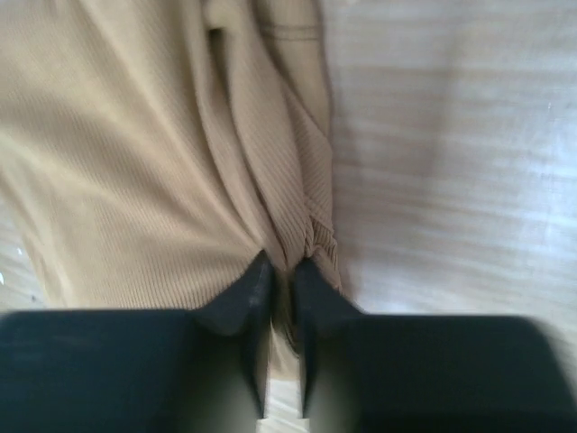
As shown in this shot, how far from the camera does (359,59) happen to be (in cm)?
11.3

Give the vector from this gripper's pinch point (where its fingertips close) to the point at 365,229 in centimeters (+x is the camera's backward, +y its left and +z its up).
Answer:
(0.9, -3.3, 1.3)

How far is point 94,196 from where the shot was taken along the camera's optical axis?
0.172 metres

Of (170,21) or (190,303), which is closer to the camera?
(170,21)

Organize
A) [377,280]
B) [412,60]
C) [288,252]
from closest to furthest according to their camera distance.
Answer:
1. [412,60]
2. [288,252]
3. [377,280]

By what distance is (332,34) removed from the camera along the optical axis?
113 millimetres

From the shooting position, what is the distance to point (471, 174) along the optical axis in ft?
0.375

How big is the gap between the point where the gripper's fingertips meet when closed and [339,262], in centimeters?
2.5

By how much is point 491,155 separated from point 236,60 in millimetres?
89

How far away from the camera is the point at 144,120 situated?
148mm

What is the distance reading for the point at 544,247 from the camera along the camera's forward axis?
0.115 metres

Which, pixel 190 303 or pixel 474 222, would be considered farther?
pixel 190 303

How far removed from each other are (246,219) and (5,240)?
266 millimetres

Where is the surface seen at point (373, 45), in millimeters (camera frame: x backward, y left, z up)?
(-110, -26, 53)

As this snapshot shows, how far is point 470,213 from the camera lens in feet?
0.394

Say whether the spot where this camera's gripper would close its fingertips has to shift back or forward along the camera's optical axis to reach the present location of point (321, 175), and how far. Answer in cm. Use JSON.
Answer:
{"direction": "back", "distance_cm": 1.9}

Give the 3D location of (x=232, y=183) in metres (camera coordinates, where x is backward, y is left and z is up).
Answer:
(-0.133, 0.022, 0.012)

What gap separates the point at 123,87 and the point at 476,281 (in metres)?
0.161

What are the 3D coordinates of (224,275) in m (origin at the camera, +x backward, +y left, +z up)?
(-0.157, 0.029, -0.026)

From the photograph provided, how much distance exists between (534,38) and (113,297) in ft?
0.687

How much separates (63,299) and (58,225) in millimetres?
59

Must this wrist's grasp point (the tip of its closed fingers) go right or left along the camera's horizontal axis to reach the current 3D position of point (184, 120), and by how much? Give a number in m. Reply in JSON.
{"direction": "left", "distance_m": 0.037}

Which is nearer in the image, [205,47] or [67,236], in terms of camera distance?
[205,47]

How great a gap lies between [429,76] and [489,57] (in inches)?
0.64

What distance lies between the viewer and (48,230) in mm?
203

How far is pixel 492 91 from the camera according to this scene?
10.2 centimetres

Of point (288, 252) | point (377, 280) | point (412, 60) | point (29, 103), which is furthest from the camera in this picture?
point (29, 103)
